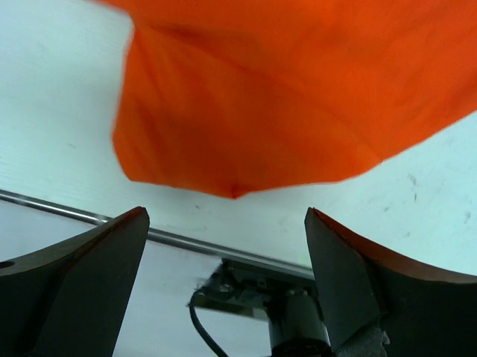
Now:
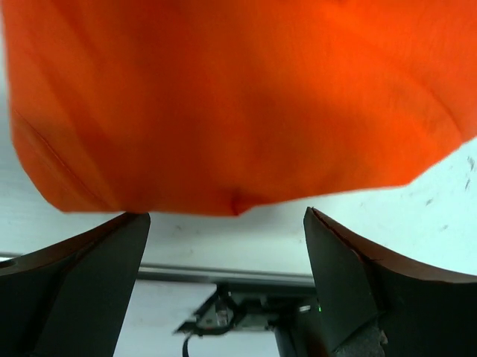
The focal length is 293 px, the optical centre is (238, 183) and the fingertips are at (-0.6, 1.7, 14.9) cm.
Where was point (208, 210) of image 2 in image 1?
[215, 192]
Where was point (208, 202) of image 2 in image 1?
[215, 186]
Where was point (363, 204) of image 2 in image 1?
[333, 203]
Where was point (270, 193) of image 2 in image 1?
[257, 183]
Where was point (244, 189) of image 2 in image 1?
[239, 180]
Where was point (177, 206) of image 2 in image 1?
[195, 186]
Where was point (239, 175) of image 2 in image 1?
[236, 169]
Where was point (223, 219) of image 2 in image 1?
[225, 200]
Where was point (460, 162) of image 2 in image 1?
[403, 178]
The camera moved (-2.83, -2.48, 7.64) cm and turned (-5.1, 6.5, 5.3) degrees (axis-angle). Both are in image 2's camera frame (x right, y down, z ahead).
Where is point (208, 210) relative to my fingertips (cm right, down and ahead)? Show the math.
In image 1: (215, 192)
Lens distortion: small
With the camera's turn undone = (215, 192) rotated by (5.1, -6.5, -5.3) degrees = (181, 170)
Shift in y = 170 - 210 = -40 px
Pixels from centre = 170 - 183 = -13 px
Depth = (focal length * move down - pixels from centre * move ahead) / shift = (293 * (-2.48) - (-13) * 7.64) / (-40) = (-726.64 - (-99.32)) / (-40) = -627.32 / (-40) = 15.7 cm
Right of the camera = (x - centre x) * depth / focal length = (208 - 238) * 15.7 / 293 = -1.6 cm
Down from the camera = (y - centre y) * depth / focal length = (210 - 183) * 15.7 / 293 = 1.4 cm
From the fingertips = (right, down, depth) - fingertips = (-1.6, 1.4, 15.7) - (-0.6, 1.7, 14.9) = (-1.0, -0.3, 0.8) cm
Between the fingers? maybe
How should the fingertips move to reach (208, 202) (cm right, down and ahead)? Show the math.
In image 1: (215, 186)
Lens distortion: small
With the camera's turn undone = (215, 186) rotated by (5.1, -6.5, -5.3) degrees = (180, 163)
Shift in y = 163 - 202 = -39 px
Pixels from centre = 163 - 183 = -20 px
Depth = (focal length * move down - pixels from centre * move ahead) / shift = (293 * (-2.48) - (-20) * 7.64) / (-39) = (-726.64 - (-152.8)) / (-39) = -573.84 / (-39) = 14.7 cm
Right of the camera = (x - centre x) * depth / focal length = (208 - 238) * 14.7 / 293 = -1.5 cm
Down from the camera = (y - centre y) * depth / focal length = (202 - 183) * 14.7 / 293 = 1.0 cm
From the fingertips = (right, down, depth) - fingertips = (-1.5, 1.0, 14.7) - (-0.6, 1.7, 14.9) = (-0.9, -0.7, -0.2) cm
Between the fingers? yes
